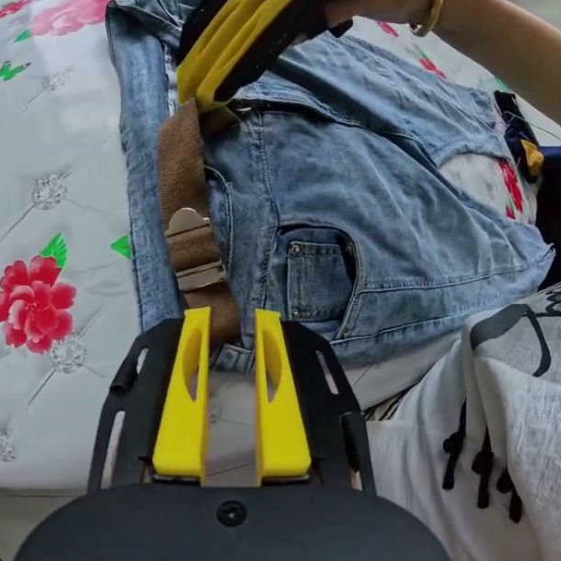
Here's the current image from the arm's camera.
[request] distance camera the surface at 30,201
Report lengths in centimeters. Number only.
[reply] 15.3
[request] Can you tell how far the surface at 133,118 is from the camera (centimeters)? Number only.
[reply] 18.2
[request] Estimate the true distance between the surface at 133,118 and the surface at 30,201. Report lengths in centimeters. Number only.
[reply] 11.7
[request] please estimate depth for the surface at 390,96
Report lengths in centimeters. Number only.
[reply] 33.8
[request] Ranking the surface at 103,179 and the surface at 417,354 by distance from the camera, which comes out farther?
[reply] surface at 417,354
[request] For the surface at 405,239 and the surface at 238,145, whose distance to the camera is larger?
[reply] surface at 405,239
